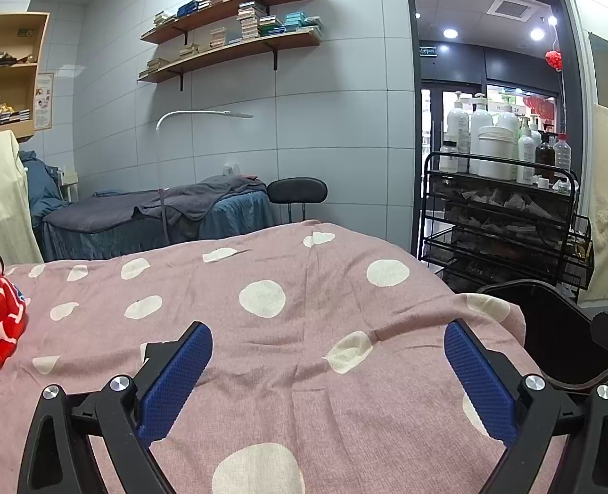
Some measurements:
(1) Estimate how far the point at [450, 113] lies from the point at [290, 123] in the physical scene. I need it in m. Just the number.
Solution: 0.879
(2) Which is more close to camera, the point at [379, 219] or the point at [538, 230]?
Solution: point at [538, 230]
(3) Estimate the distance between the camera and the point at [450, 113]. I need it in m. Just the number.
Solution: 0.794
